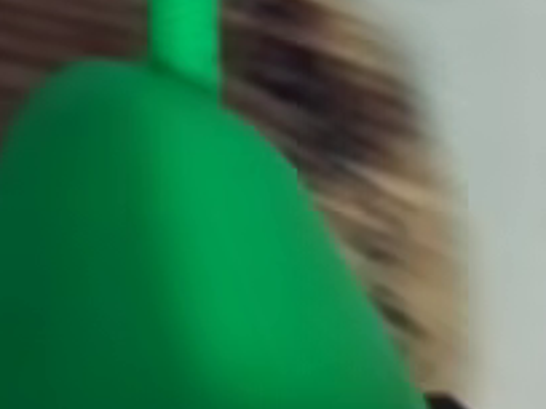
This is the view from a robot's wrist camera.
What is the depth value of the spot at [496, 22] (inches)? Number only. 9.5
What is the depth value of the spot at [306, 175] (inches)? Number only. 8.9
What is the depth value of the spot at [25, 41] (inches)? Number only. 8.0
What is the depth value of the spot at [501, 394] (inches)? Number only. 10.6
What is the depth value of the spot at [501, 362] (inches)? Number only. 10.5
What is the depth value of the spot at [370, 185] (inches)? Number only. 9.1
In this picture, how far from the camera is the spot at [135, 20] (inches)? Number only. 8.2
